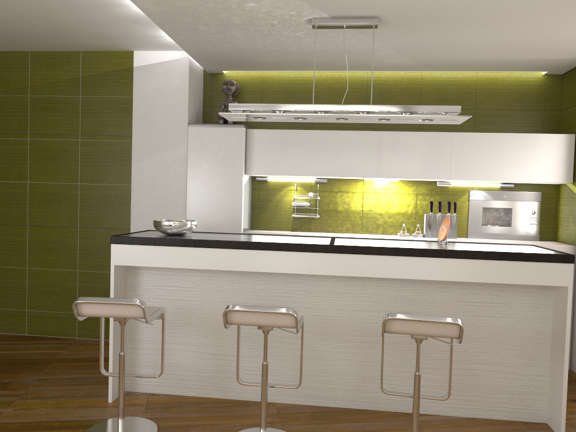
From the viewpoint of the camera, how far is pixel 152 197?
4701 millimetres

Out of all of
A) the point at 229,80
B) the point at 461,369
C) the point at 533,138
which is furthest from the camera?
the point at 229,80

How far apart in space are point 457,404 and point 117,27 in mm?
3803

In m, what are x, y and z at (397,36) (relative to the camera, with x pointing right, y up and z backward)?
(0.83, 1.35, -3.77)

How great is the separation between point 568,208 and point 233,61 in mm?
3332

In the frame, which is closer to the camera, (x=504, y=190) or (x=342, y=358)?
(x=342, y=358)

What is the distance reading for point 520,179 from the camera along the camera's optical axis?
4458 mm

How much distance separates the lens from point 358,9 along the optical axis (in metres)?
3.26

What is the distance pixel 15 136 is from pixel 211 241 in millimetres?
2808

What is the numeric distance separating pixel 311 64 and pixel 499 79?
181cm

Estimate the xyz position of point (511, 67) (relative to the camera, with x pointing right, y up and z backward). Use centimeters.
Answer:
(203, 135, -453)

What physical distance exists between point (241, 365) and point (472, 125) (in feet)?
10.3

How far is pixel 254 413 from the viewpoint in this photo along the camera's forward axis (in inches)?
129

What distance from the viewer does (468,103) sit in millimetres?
4807

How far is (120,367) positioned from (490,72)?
413cm

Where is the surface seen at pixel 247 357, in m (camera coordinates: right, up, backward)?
(-0.28, -0.99, -3.48)

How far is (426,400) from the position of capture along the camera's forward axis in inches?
132

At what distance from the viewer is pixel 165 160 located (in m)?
4.67

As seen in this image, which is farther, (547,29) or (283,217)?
(283,217)

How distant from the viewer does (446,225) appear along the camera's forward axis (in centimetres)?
356

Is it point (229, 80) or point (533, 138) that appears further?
point (229, 80)

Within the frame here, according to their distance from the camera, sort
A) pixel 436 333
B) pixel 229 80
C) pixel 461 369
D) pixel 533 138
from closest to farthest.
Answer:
1. pixel 436 333
2. pixel 461 369
3. pixel 533 138
4. pixel 229 80

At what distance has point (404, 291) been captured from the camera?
3.35 metres
